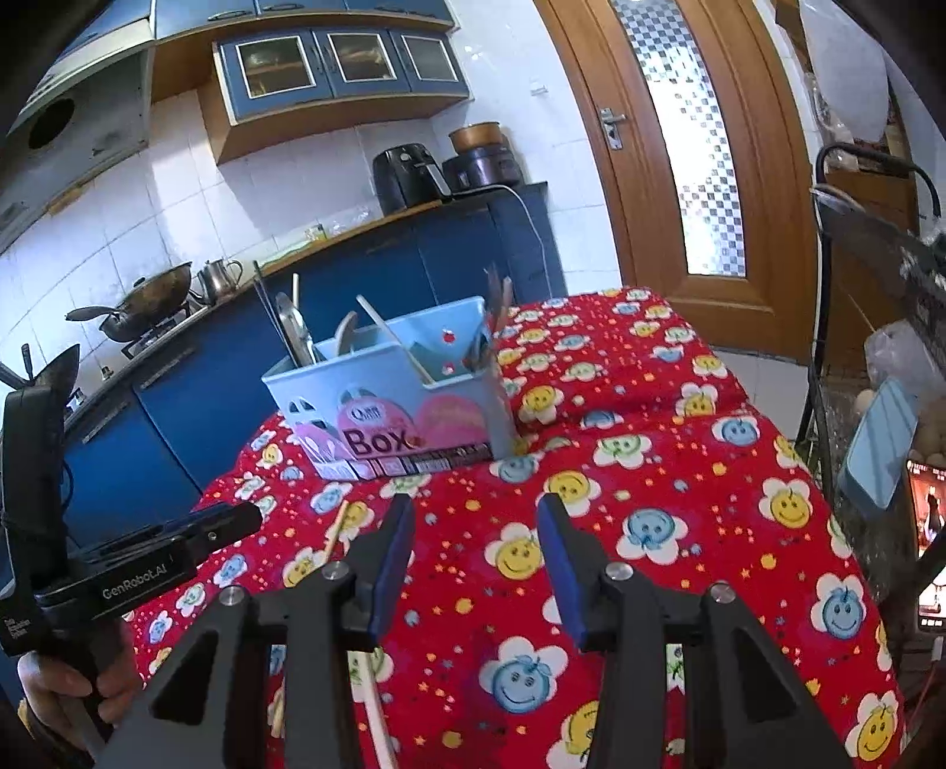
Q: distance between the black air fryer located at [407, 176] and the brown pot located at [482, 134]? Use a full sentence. Going straight from the black air fryer located at [407, 176] to the brown pot located at [482, 134] covers 40.5cm.
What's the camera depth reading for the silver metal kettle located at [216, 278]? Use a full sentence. The depth of the silver metal kettle located at [216, 278] is 89.0cm.
